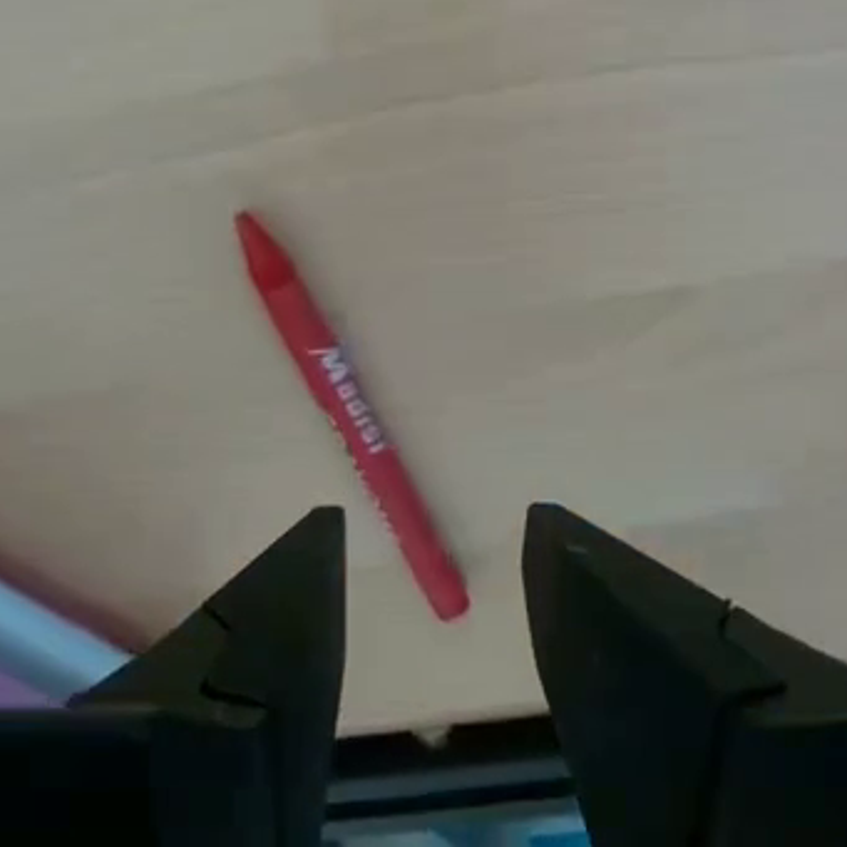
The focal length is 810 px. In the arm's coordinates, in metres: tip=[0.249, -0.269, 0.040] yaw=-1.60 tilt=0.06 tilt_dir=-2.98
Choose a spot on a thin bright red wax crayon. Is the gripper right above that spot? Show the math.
Thin bright red wax crayon: at (348, 418)
Spot straight below the gripper: (405, 405)
Error right in the image ~ -0.011 m
Error up in the image ~ -0.001 m
Image right, in the arm's axes = (cos(yaw), sin(yaw)) = (cos(-1.60), sin(-1.60)) = (-0.029, -1.000)
Image up, in the arm's axes = (-sin(yaw), cos(yaw)) = (1.000, -0.029)
Move = error right * image right + error up * image up = -0.011 * (-0.029, -1.000) + (-0.001) * (1.000, -0.029) = (-0.001, 0.011) m
Target = tip + move = (0.249, -0.269) + (-0.001, 0.011) = (0.248, -0.258) m
Length of the move = sqrt((-0.001)**2 + 0.011**2) = 0.011 m
Lined up (within 0.02 m)? 0.011 < 0.02, so yes
